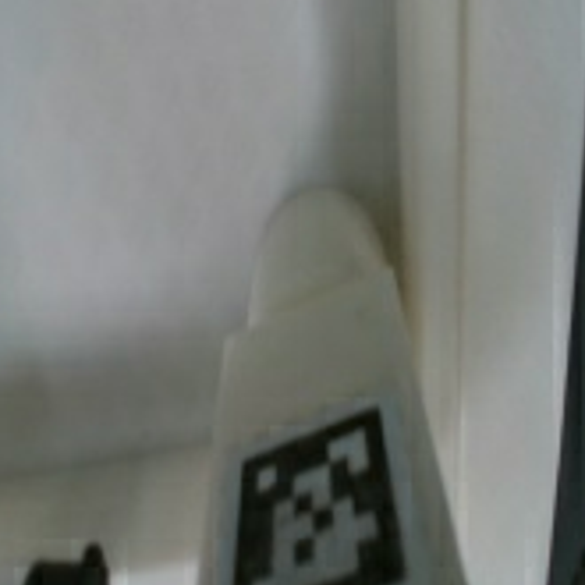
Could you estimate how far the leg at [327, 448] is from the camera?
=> 79 millimeters.
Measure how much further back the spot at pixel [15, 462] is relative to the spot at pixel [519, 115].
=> The spot at pixel [15, 462] is 47 millimeters farther back.
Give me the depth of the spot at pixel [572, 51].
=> The spot at pixel [572, 51] sits about 92 millimeters away.
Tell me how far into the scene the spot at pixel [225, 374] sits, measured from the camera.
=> Depth: 96 millimeters.
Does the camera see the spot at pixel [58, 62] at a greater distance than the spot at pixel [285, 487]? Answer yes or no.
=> yes
